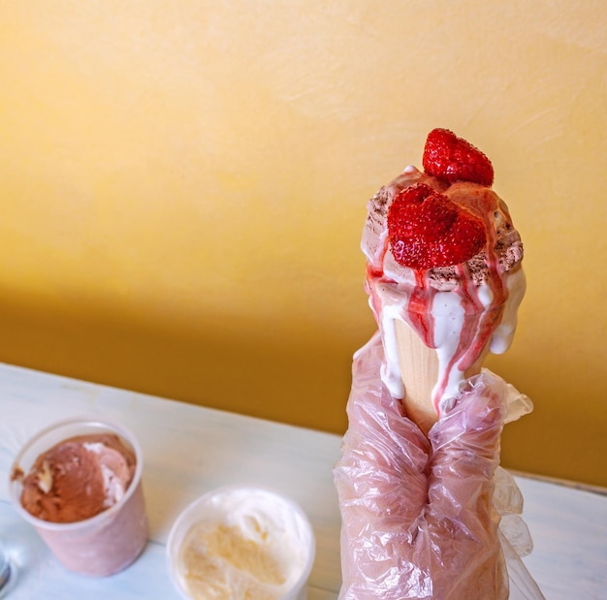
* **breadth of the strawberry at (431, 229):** 0.042 m
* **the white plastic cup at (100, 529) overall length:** 0.104 m
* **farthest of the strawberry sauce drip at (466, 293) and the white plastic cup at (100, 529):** The white plastic cup
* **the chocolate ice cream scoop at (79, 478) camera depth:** 0.689 m
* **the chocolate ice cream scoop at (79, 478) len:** 0.080 m
